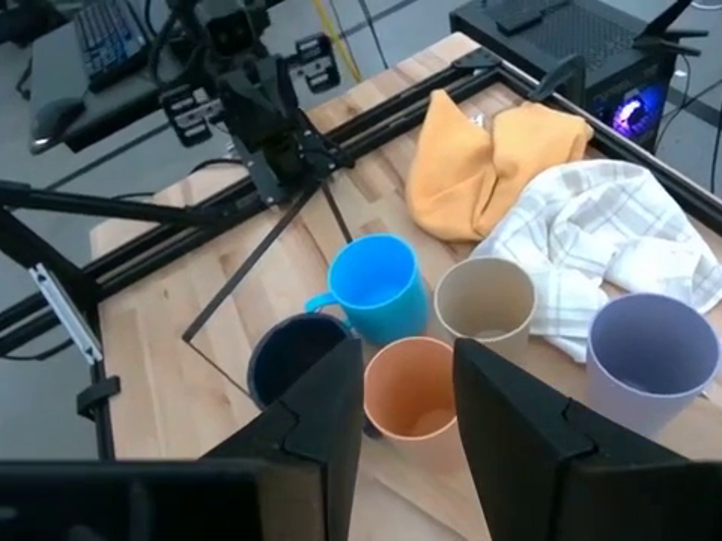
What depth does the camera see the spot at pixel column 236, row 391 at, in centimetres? 59.0 cm.
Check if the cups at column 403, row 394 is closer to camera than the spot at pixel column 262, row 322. Yes.
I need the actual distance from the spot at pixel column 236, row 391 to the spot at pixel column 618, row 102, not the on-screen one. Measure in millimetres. 993 mm.
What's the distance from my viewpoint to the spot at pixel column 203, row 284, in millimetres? 715 mm.
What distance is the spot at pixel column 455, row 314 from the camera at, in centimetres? 43.2 cm.
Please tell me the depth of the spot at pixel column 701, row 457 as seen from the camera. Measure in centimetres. 38.0 cm.
